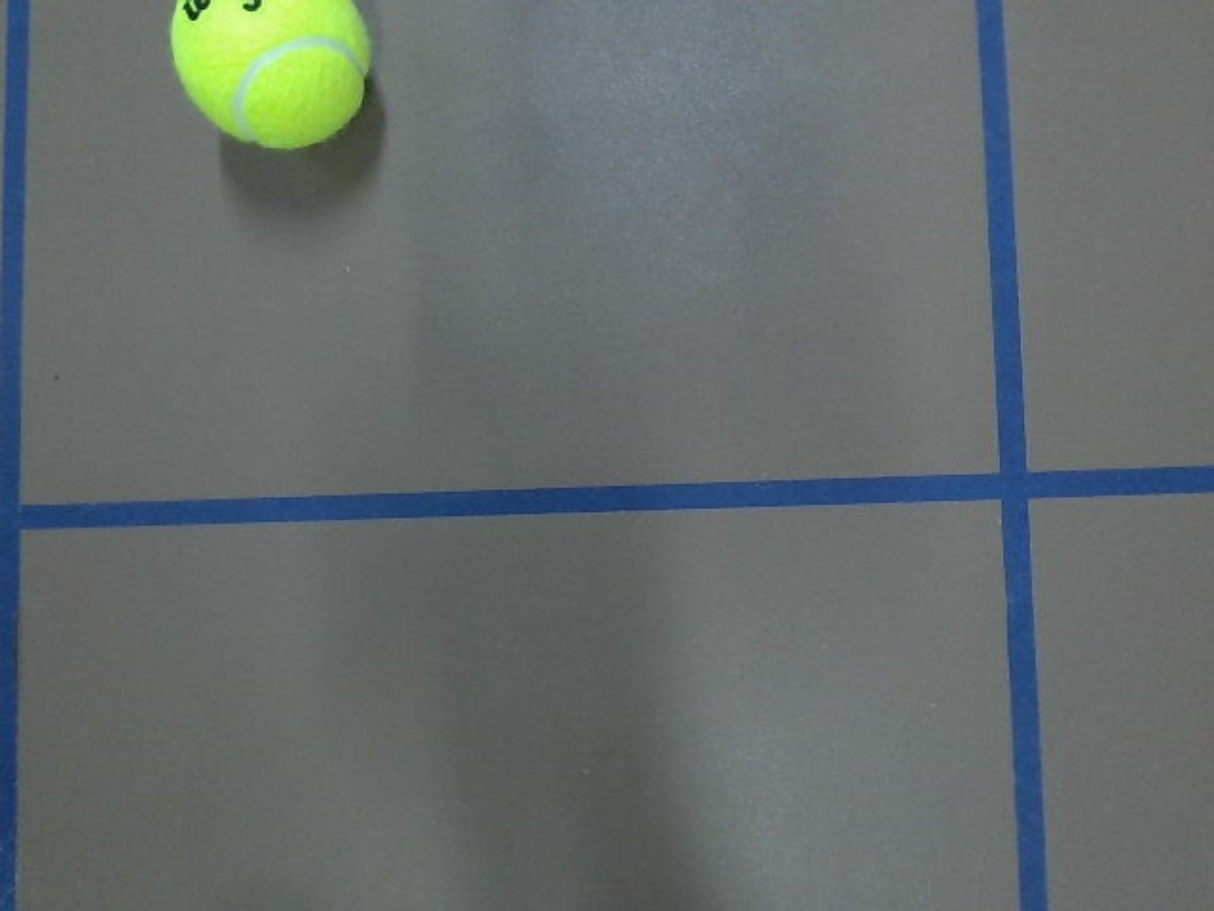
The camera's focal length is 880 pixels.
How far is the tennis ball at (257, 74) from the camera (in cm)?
30.3
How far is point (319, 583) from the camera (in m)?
0.351
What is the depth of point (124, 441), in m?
0.360
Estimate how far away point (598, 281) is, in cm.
34.8
